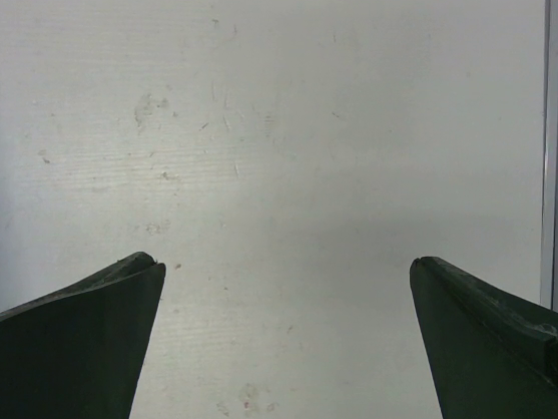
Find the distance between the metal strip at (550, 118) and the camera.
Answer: 365 mm.
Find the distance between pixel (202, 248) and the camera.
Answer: 358 mm.
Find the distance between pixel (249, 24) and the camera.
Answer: 347 mm.
